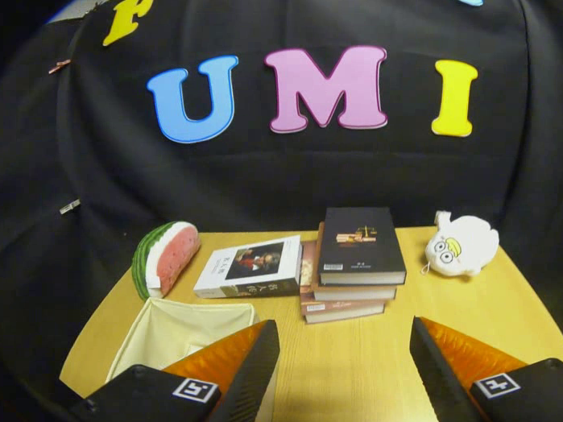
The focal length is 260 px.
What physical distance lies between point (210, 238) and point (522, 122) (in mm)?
1265

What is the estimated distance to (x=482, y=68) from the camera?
56.8cm

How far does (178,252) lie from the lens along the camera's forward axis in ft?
2.336

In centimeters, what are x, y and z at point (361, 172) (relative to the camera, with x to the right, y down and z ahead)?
(25.7, -14.7, 83.0)

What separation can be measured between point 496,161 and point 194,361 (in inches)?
42.94

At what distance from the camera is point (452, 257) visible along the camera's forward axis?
504 millimetres

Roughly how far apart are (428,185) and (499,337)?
647 millimetres

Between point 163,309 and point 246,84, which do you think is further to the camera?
point 246,84

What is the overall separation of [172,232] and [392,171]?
0.725 meters

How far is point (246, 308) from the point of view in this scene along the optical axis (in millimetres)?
352

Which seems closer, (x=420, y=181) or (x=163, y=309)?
(x=163, y=309)

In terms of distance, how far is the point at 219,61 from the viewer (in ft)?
2.314

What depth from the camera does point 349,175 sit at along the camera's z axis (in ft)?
2.764

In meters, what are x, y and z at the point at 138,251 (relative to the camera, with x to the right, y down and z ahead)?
(-0.421, 0.123, 0.679)

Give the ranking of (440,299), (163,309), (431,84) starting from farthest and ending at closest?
(431,84) > (440,299) > (163,309)

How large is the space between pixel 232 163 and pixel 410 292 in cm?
70.2

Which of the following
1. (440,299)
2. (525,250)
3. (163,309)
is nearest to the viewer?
(163,309)

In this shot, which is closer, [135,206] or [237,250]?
[237,250]

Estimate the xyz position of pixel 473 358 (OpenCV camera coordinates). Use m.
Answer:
(0.076, 0.073, 0.072)

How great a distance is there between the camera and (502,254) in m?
0.526

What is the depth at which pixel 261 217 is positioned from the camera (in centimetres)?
96.0

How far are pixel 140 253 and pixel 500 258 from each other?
0.998m

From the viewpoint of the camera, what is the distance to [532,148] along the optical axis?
2.084 ft
